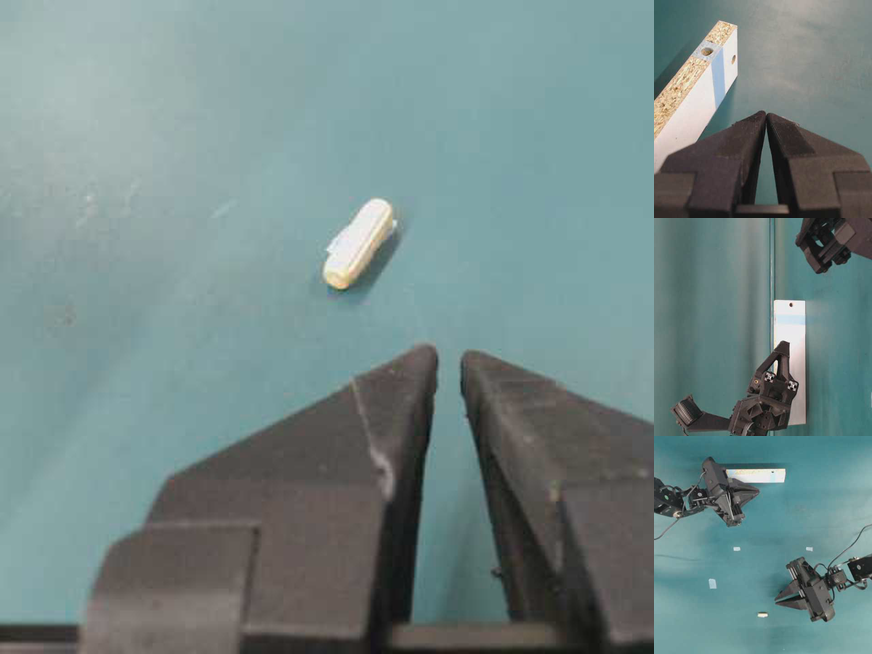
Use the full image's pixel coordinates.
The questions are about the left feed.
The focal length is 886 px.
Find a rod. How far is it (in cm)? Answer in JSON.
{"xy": [359, 246], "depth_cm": 20.7}
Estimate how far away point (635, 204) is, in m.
0.235
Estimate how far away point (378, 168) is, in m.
0.226
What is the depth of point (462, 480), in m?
0.188
